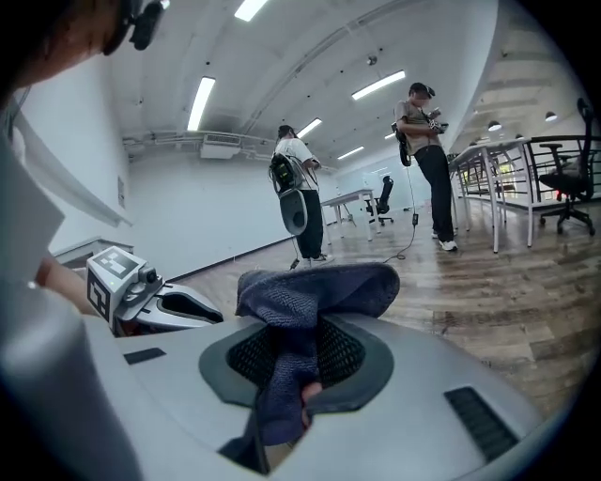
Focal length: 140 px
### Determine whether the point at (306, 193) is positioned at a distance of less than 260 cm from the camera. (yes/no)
Yes

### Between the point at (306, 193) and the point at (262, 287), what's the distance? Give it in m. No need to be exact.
1.34 m

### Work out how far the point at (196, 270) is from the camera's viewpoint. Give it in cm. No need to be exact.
251 cm

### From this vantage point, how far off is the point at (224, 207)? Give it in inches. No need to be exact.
114 in

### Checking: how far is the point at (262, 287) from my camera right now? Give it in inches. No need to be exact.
3 in

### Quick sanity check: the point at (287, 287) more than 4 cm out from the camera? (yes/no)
Yes

